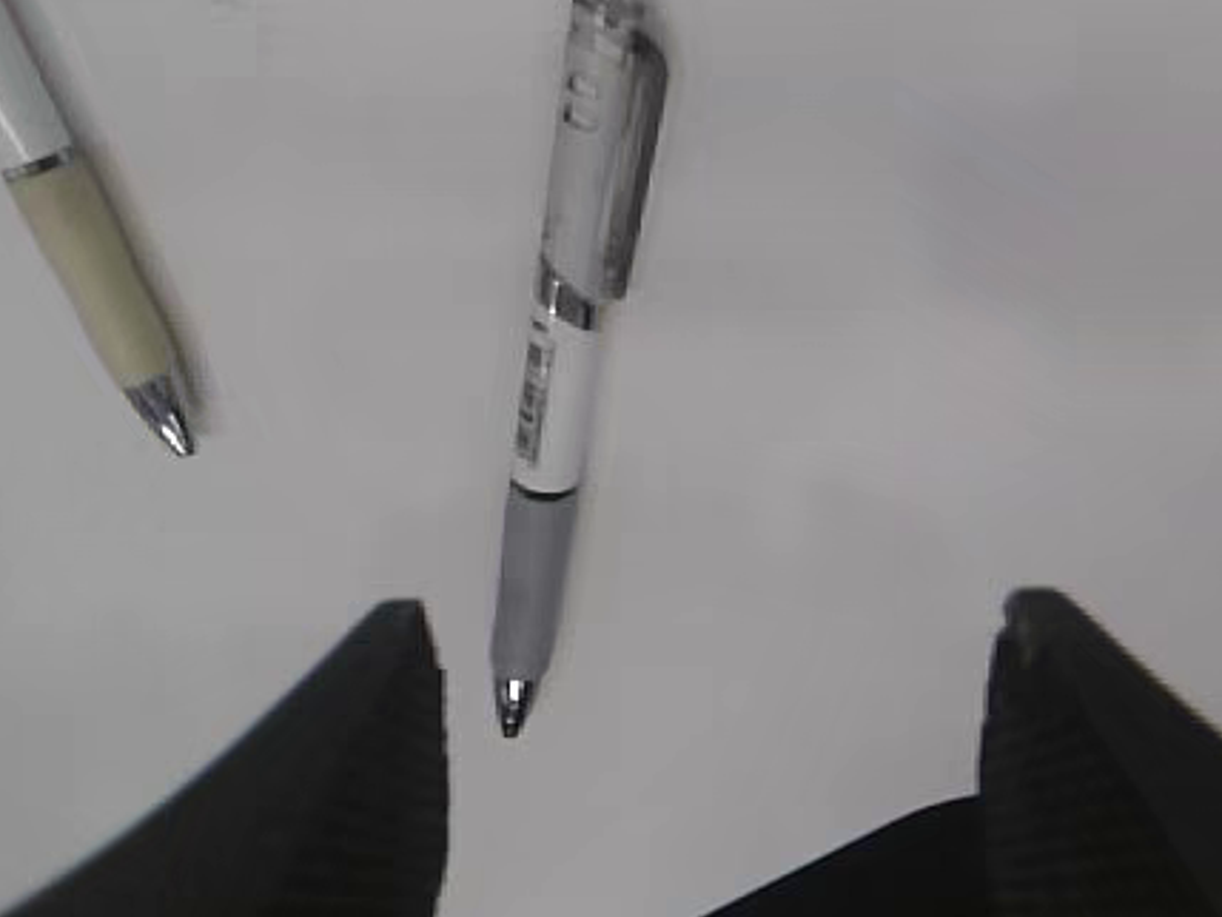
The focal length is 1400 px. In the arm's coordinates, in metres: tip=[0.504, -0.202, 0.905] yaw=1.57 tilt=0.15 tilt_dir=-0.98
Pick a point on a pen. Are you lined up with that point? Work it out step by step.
Pen: at (613, 84)
Spot straight below the gripper: (781, 152)
Error right in the picture: about -0.025 m
Error up in the picture: about 0.013 m
Picture right, in the arm's axes = (cos(yaw), sin(yaw)) = (cos(1.57), sin(1.57)) = (0.001, 1.000)
Picture up, in the arm's axes = (-sin(yaw), cos(yaw)) = (-1.000, 0.001)
Move = error right * picture right + error up * picture up = -0.025 * (0.001, 1.000) + 0.013 * (-1.000, 0.001) = (-0.013, -0.025) m
Goal = tip + move = (0.504, -0.202) + (-0.013, -0.025) = (0.491, -0.227) m
Length of the move = sqrt((-0.013)^2 + (-0.025)^2) = 0.028 m
Lined up (within 0.02 m)? 0.028 >= 0.02, so no
